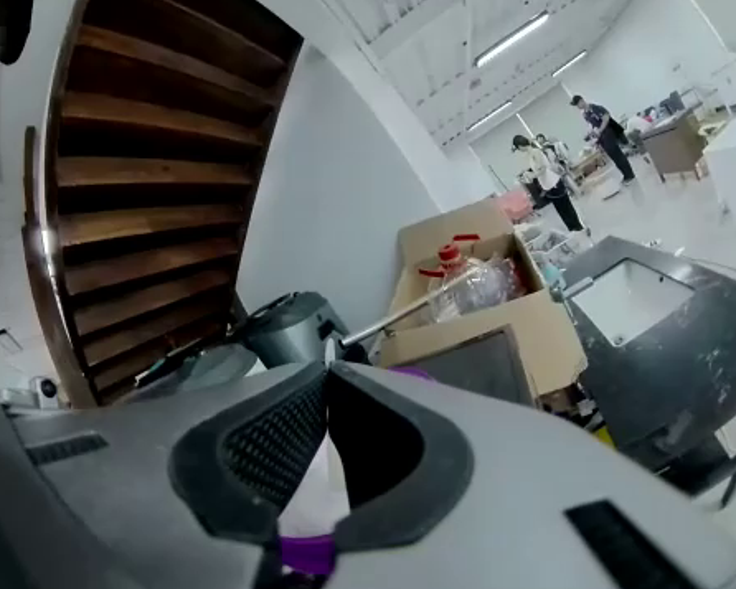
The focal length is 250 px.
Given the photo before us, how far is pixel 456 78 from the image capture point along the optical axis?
8.636 ft

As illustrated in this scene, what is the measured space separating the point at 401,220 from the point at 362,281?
0.452m

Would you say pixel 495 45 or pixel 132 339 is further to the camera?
pixel 495 45

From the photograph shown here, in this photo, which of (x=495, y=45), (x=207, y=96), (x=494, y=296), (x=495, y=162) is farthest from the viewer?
(x=495, y=162)

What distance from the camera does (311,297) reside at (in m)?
1.373

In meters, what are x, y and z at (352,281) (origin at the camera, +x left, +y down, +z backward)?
(0.098, -0.082, -1.594)

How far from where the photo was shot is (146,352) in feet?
4.720

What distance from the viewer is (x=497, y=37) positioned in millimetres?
1958

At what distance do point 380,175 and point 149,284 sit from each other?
63.81 inches

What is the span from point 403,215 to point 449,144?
4718 mm

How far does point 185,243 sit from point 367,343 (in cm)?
136.4

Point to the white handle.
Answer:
[314, 479]

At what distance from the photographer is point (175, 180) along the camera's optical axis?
944 millimetres

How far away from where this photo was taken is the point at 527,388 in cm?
31.5

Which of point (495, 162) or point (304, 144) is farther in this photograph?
point (495, 162)

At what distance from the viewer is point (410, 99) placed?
2.681 m

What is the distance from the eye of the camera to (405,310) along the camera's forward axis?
0.888 meters

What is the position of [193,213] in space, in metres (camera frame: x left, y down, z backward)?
(1.049, -0.457, -1.222)
